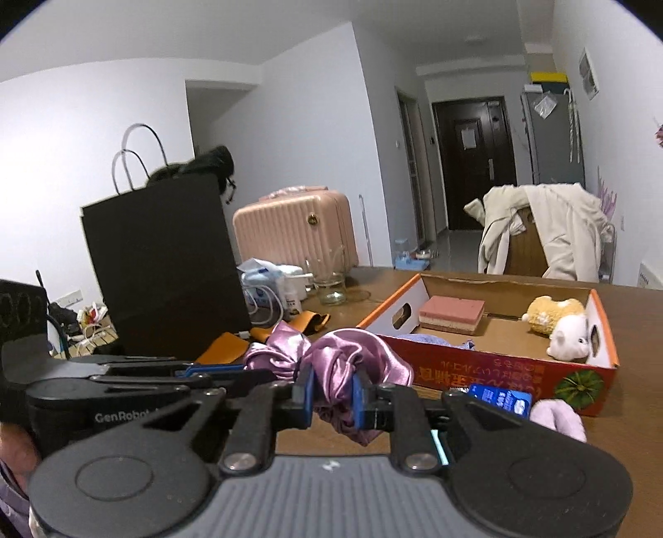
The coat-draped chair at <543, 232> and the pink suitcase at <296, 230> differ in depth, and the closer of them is the pink suitcase.
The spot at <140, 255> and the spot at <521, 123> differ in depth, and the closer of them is the spot at <140, 255>.
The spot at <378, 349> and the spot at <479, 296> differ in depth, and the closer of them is the spot at <378, 349>.
